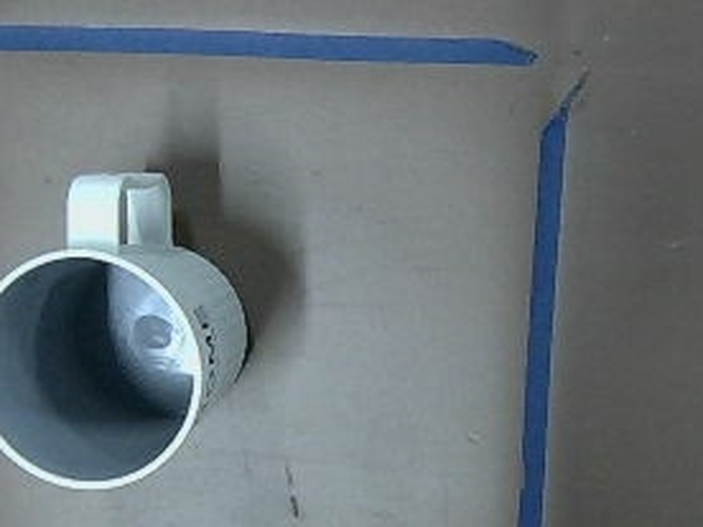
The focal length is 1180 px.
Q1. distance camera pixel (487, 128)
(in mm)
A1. 476 millimetres

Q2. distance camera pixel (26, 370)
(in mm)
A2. 452 millimetres

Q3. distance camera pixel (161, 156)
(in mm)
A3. 492 millimetres

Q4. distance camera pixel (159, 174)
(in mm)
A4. 493 millimetres

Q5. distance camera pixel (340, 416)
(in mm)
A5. 495 millimetres

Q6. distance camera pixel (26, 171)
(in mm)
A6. 498 millimetres

